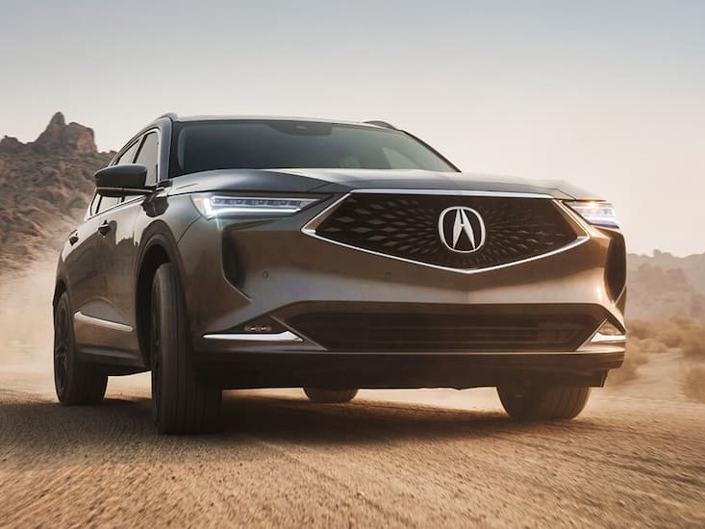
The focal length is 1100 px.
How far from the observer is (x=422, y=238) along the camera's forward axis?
17.4ft

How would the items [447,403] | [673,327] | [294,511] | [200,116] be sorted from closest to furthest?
1. [294,511]
2. [200,116]
3. [447,403]
4. [673,327]

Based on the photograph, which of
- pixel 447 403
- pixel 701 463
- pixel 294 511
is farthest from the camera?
pixel 447 403

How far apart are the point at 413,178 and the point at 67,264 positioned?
4063 mm

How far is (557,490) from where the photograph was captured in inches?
158

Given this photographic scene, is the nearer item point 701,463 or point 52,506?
point 52,506

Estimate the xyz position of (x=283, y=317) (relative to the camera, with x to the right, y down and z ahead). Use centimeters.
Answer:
(-32, 25, 513)

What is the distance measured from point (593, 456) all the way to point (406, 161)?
115 inches

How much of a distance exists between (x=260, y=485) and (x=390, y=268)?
1.42m

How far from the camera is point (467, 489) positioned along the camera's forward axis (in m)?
4.03

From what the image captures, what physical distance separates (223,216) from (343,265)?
639 millimetres

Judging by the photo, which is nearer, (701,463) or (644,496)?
(644,496)

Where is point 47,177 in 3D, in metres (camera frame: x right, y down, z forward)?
(-21.98, -6.28, 78.90)

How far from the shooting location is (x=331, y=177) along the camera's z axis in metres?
5.46

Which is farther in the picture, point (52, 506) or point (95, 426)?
point (95, 426)

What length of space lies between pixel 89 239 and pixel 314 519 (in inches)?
191

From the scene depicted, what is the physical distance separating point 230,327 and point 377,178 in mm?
1056

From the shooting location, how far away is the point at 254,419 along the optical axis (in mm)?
6785

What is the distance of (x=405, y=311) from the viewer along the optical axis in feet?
17.1

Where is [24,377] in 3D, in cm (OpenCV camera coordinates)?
(-475, 164, 1584)

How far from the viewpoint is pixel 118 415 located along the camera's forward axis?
729 cm

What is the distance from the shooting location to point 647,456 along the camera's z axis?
4884 mm

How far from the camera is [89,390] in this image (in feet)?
27.1
